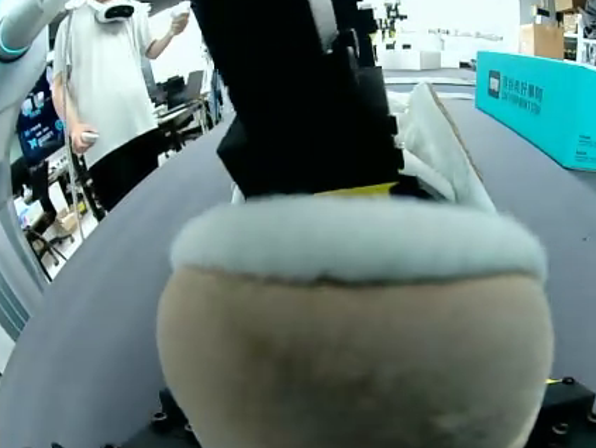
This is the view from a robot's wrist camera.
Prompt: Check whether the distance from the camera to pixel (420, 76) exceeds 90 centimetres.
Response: yep

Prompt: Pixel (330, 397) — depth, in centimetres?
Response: 3.9 centimetres

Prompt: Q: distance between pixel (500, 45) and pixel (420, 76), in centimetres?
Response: 296.3 centimetres

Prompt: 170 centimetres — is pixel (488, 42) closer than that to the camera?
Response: nope

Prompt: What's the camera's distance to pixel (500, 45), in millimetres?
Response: 2720 millimetres

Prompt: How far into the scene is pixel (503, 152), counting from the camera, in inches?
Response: 12.1 inches

